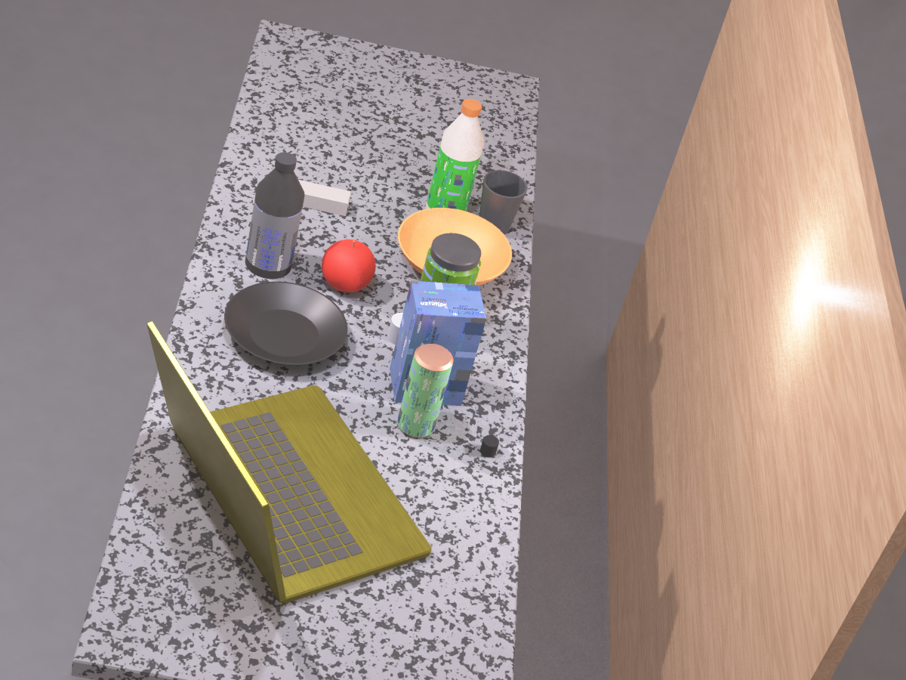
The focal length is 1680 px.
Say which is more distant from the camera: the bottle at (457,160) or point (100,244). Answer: point (100,244)
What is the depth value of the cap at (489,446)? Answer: 2.29 m
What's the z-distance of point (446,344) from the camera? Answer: 2.29 m
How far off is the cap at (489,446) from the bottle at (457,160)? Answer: 0.52 m
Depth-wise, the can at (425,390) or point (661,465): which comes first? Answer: the can at (425,390)
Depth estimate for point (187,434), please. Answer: 2.14 m
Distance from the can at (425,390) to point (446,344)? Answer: 0.08 m
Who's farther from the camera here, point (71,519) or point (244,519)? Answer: point (71,519)
